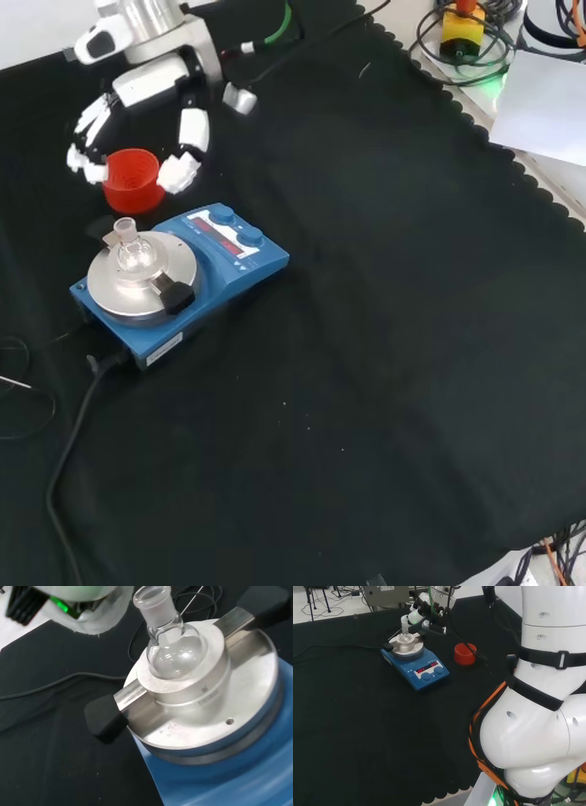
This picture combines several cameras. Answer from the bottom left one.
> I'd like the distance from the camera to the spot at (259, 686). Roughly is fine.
0.21 meters or so.
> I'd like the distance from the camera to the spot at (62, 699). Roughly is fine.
0.48 meters or so.
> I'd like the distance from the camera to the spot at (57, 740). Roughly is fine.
0.42 meters or so.
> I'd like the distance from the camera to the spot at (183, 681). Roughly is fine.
0.21 meters or so.
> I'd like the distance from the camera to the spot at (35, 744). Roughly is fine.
0.44 meters or so.
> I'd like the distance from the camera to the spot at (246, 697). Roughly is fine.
0.21 meters or so.
